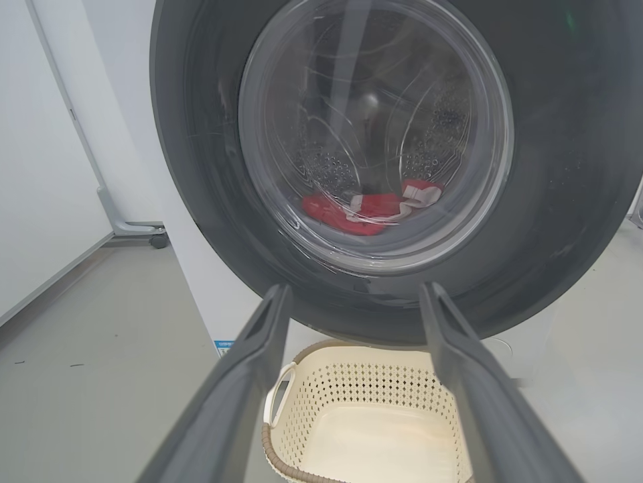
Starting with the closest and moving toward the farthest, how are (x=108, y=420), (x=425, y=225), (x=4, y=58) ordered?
(x=425, y=225) < (x=108, y=420) < (x=4, y=58)

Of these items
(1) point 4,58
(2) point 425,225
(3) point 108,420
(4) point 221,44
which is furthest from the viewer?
(1) point 4,58

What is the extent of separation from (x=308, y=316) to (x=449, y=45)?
0.340 m

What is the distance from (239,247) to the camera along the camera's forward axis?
417 millimetres

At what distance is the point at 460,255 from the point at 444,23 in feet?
0.826

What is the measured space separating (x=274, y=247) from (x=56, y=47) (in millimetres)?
917

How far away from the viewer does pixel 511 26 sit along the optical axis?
11.06 inches

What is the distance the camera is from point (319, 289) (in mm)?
417

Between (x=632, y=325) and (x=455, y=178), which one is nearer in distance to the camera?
(x=455, y=178)

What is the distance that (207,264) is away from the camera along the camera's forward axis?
0.476 meters

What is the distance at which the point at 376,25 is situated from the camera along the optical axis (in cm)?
33.7

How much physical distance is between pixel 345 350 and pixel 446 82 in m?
0.394

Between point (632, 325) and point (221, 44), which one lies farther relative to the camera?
point (632, 325)

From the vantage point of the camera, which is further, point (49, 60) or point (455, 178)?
point (49, 60)

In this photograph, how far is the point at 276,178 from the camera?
0.430 meters

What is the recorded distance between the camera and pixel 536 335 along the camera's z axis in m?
0.478

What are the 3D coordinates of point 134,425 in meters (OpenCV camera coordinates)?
(-0.325, 0.320, 0.569)

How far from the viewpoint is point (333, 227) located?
1.517ft

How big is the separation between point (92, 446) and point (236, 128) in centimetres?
57.0

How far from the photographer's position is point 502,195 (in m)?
0.364

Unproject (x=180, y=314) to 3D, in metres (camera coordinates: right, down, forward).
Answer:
(-0.338, 0.178, 0.807)

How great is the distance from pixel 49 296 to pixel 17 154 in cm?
37.0

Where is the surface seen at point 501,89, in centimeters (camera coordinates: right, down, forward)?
(18.8, -15.9, 32.8)
